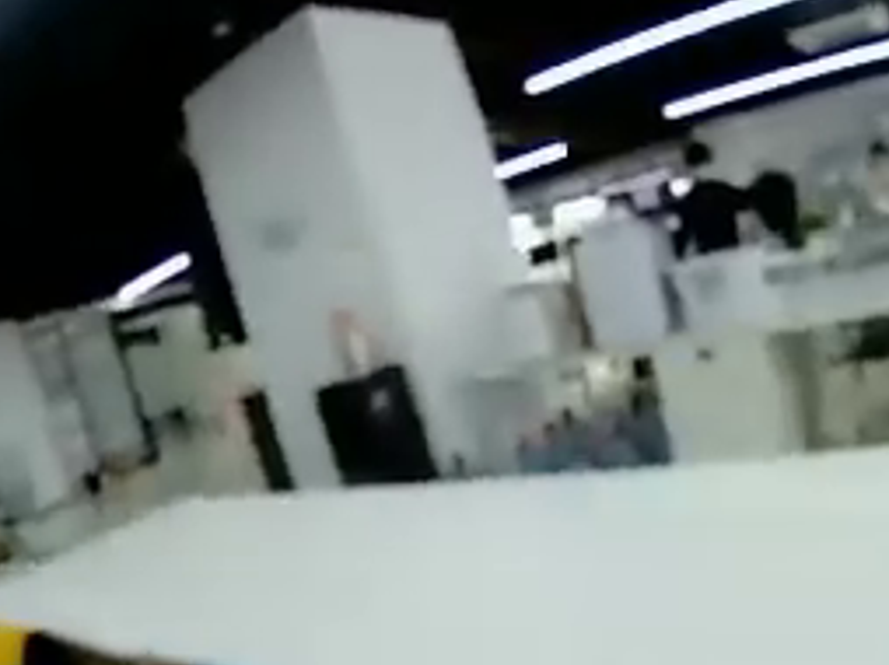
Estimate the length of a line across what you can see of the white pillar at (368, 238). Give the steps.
Actual span: about 138.3 cm
Endpoints: (233, 280), (504, 198)
Span in the image = sqrt((504 - 233)^2 + (280 - 198)^2) = 283 px
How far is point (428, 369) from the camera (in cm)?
298.1
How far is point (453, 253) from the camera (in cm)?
318.7
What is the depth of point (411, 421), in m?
2.940
